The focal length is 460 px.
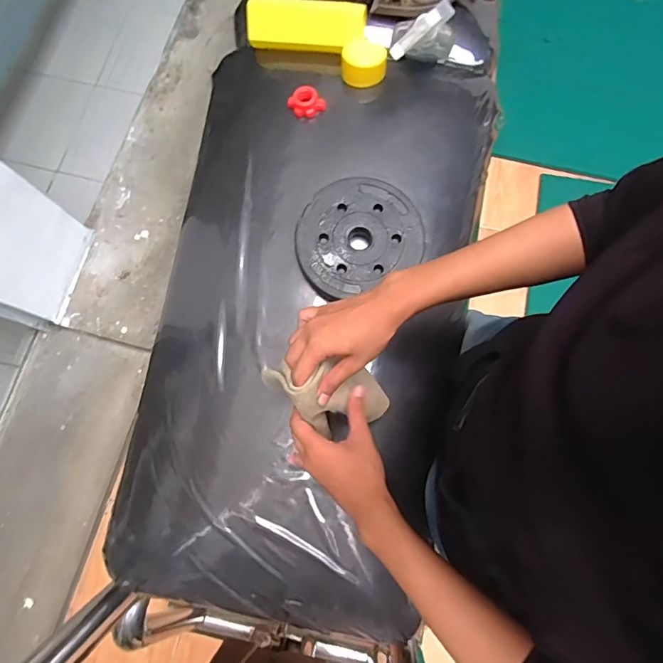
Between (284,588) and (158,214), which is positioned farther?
(158,214)

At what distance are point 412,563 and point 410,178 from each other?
49.6 centimetres

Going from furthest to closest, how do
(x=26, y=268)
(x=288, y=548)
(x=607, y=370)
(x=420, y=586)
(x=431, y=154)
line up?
1. (x=26, y=268)
2. (x=431, y=154)
3. (x=288, y=548)
4. (x=420, y=586)
5. (x=607, y=370)

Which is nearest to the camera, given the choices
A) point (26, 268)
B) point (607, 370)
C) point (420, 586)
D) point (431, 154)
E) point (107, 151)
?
point (607, 370)

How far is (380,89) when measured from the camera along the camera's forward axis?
0.683m

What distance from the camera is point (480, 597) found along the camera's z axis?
35.7 cm

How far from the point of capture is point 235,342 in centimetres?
62.9

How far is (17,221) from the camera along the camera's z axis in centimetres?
103.8

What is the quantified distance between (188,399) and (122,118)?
1.503m

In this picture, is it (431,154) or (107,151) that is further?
(107,151)

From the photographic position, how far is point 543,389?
26.6cm

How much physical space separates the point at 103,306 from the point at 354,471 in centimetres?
106.3

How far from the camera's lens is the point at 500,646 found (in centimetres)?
33.8

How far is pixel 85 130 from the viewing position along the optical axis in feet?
5.577

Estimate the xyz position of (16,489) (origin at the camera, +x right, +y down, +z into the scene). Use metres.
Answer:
(-0.825, 0.414, 1.192)

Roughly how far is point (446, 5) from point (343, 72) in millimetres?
166

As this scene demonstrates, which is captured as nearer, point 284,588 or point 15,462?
point 284,588

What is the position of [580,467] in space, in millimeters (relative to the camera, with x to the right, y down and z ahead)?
(125, 69, 229)

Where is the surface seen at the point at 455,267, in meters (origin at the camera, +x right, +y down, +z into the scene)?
(0.110, -0.057, 0.405)

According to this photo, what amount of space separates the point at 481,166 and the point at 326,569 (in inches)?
24.05

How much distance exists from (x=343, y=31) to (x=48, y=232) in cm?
88.7

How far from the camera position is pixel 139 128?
1370mm

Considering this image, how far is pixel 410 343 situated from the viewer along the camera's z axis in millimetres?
620
